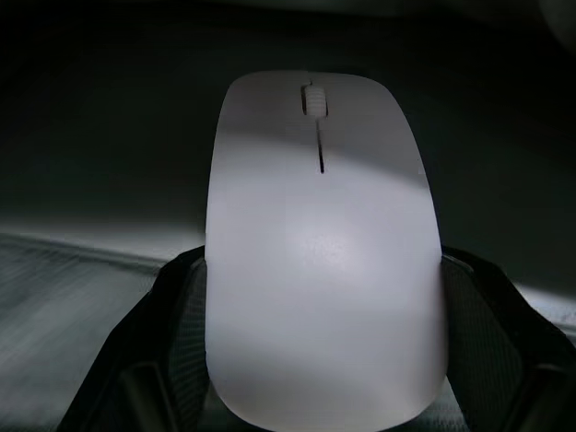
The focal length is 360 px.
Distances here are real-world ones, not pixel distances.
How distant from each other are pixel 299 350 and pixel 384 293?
23mm

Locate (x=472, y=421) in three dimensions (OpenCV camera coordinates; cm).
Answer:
(3.7, 4.1, 7.2)

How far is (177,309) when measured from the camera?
0.220 ft

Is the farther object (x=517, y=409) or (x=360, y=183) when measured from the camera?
(x=360, y=183)

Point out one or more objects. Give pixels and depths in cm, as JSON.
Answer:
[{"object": "white mouse", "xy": [323, 264], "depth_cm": 8.2}]

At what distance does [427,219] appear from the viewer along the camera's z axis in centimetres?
8.9

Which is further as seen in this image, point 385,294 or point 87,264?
point 87,264

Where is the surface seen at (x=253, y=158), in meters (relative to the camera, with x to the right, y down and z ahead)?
(-0.009, -0.015, 0.095)

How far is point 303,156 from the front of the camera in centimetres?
9.6

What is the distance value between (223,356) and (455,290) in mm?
53

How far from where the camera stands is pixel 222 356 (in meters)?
0.078

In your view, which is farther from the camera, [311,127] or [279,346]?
[311,127]

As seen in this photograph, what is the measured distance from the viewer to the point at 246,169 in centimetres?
9.3

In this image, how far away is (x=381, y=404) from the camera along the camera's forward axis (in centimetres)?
7.8

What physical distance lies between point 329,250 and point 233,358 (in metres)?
0.032

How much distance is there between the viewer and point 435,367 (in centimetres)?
8.1

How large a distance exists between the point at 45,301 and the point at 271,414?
0.262ft

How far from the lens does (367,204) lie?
0.089 meters
